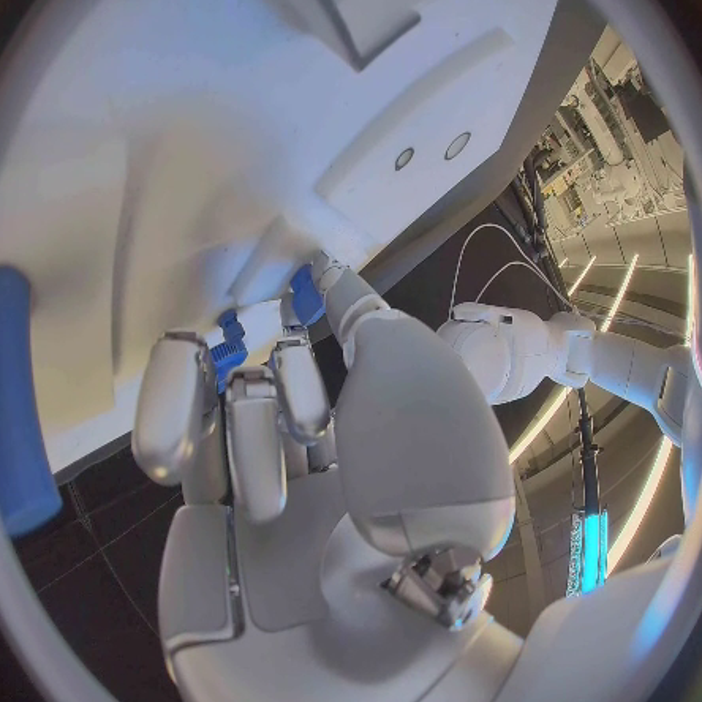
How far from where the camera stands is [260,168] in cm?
5.9

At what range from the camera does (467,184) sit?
8.25 inches

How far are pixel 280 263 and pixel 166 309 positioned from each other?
0.206ft

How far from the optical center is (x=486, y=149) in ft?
0.459

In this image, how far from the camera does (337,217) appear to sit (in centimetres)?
11.7

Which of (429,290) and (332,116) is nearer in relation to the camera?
(332,116)

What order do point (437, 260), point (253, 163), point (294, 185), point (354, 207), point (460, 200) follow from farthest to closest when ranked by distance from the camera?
point (437, 260), point (460, 200), point (354, 207), point (294, 185), point (253, 163)

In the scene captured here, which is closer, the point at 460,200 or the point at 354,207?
the point at 354,207

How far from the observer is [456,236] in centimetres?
54.9

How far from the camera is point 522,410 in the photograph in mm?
975

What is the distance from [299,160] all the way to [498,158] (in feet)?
0.943

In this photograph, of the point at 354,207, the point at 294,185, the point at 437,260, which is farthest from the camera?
the point at 437,260

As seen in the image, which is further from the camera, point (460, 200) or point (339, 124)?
point (460, 200)

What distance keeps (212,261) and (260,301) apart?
0.048 metres

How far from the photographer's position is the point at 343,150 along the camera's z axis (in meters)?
0.076

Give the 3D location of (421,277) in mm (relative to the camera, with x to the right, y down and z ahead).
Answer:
(220, -182, 628)

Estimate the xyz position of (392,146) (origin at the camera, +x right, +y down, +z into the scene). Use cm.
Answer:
(2.0, -7.5, 8.0)

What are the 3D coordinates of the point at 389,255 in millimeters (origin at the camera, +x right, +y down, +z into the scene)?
(55, -108, 286)

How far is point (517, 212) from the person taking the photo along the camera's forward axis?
512 millimetres

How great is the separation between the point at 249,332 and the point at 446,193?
0.238 metres

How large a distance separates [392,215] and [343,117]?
0.102 meters

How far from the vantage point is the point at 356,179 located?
0.088 meters

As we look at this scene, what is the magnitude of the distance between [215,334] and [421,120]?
0.162 meters
